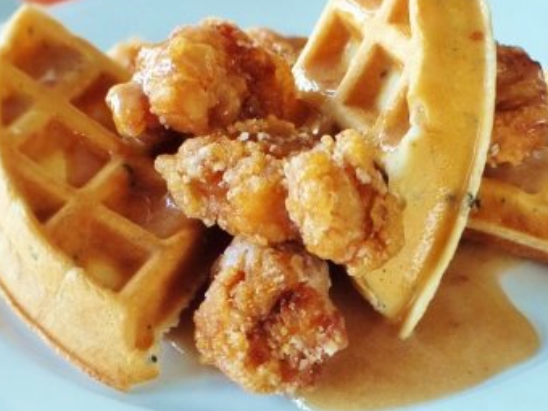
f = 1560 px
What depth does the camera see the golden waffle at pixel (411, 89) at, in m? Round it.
0.45 metres.
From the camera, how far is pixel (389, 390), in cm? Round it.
44 centimetres.
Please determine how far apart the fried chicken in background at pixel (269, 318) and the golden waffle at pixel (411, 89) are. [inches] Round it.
3 inches.
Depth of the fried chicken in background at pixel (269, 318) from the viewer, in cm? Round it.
44 centimetres.
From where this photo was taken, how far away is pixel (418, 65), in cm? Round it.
45 centimetres.
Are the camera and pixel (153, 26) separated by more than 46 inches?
No.
